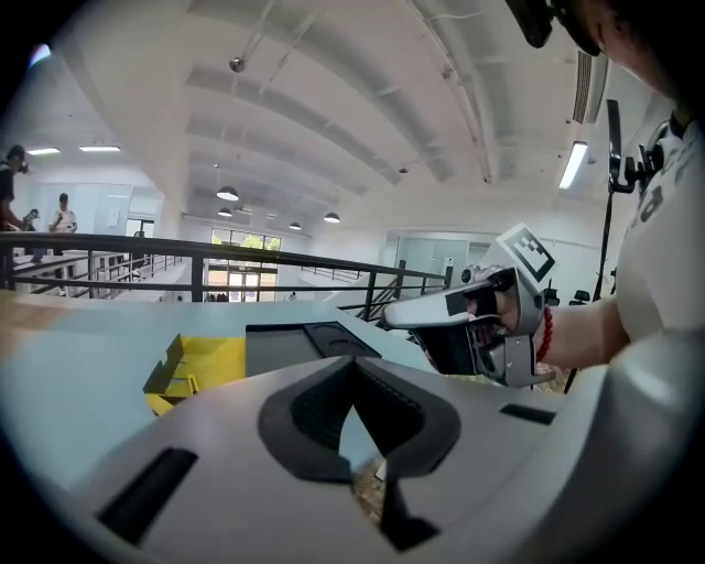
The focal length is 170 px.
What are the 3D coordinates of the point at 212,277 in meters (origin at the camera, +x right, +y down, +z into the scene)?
(-4.924, -0.098, 4.827)

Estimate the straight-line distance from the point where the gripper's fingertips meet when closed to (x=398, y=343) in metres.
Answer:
0.498

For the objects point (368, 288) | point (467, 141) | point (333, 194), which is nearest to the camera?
point (368, 288)

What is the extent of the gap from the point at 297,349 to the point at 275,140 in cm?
453.8

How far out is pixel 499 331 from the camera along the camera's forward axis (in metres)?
0.129

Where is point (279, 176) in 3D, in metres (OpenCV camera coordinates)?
(-2.167, -3.049, 4.232)

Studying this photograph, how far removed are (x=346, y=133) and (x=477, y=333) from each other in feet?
13.772

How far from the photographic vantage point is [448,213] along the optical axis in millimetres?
3870

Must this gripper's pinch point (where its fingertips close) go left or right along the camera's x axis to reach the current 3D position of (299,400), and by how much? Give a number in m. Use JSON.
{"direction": "left", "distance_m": 0.030}

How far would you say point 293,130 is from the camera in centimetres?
273.8

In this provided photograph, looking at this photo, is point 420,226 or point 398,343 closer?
point 398,343

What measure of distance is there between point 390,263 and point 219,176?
19.296ft

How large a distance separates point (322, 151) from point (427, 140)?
2450 mm

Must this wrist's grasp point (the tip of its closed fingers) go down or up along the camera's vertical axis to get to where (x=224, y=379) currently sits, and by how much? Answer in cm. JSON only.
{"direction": "down", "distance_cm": 14.1}

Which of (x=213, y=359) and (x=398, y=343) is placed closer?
(x=213, y=359)

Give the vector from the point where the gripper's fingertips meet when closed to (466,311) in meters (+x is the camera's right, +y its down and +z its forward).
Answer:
(0.092, -0.026, 0.019)

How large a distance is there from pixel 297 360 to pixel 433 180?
5190mm

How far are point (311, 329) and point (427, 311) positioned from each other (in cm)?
33.4

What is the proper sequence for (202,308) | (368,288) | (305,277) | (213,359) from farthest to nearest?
(305,277) > (368,288) > (202,308) > (213,359)

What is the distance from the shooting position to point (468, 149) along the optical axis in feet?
7.913

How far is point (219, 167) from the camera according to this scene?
3.179 meters

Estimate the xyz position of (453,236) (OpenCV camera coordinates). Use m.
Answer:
(2.821, -1.225, 4.190)

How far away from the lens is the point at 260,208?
18.169 feet

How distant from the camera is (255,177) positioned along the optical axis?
398.1 centimetres

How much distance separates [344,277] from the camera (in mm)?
5954

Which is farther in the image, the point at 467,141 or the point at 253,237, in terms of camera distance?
the point at 253,237

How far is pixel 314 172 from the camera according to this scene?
4.212 m
